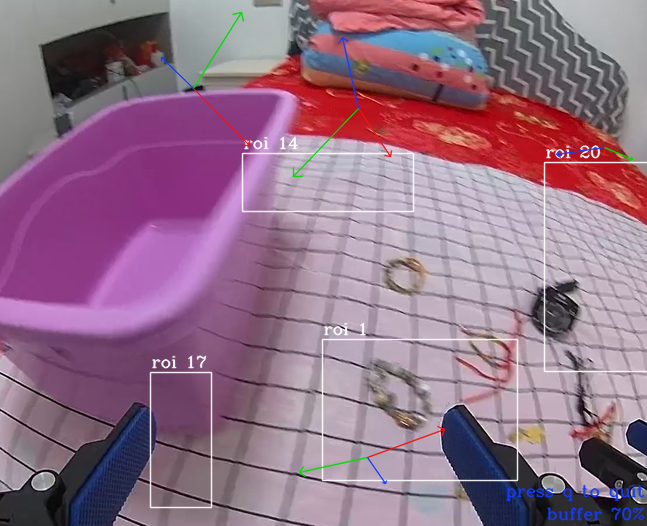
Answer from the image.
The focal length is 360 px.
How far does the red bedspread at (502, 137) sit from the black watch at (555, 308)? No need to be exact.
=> About 0.78 m.
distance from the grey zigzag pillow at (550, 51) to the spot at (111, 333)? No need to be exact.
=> ~2.02 m
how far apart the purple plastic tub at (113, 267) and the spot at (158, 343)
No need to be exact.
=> That's roughly 0.34 m.
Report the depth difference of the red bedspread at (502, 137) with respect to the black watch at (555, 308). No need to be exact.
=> I'd say 0.58 m.
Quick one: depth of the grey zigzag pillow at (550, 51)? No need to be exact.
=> I'd estimate 1.28 m.
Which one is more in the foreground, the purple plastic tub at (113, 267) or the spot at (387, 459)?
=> Looks like the spot at (387, 459).
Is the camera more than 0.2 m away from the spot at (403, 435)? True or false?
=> true
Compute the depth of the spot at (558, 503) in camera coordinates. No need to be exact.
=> Around 0.05 m.
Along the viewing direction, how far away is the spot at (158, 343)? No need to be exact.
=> Looks like 0.13 m.
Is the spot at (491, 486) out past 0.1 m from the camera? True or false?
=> false
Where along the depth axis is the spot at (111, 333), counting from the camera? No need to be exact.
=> Roughly 0.12 m from the viewpoint.
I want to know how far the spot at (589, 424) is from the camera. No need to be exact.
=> Close to 0.28 m.
